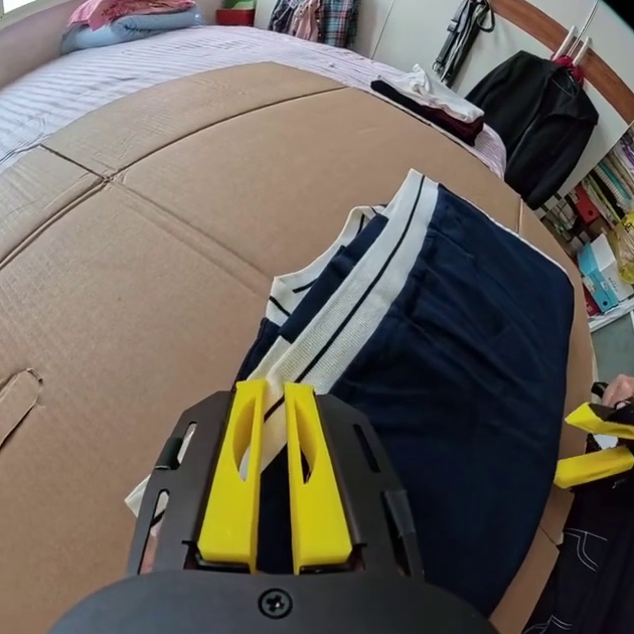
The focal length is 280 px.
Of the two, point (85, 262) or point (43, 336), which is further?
point (85, 262)

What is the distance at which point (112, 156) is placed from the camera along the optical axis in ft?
1.093

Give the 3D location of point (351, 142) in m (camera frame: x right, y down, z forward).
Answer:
(0.074, -0.326, 0.489)

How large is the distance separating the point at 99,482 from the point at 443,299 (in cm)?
36.9

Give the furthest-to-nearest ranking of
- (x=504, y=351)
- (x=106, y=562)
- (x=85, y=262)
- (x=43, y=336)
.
1. (x=504, y=351)
2. (x=85, y=262)
3. (x=43, y=336)
4. (x=106, y=562)

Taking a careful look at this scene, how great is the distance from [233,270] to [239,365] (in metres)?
0.101

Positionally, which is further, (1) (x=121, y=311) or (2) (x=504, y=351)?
(2) (x=504, y=351)

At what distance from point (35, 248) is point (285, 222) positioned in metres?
0.306

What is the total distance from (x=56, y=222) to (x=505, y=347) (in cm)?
56.2

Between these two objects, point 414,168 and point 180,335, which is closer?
point 180,335

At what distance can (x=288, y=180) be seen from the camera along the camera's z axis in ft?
1.223

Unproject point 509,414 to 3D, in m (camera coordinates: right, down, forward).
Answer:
(0.213, 0.090, 0.259)

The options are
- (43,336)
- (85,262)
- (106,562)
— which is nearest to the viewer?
(106,562)

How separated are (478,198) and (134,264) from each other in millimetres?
632

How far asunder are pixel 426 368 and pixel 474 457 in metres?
0.099

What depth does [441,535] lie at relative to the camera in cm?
18.5

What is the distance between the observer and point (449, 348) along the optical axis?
0.269m

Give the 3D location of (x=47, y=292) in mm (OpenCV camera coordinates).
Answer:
(-272, -44, 209)

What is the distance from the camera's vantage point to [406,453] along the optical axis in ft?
0.702

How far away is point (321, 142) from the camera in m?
0.460

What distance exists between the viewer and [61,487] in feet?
0.436

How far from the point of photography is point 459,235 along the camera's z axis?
0.380 m

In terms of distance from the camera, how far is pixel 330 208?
0.362 metres
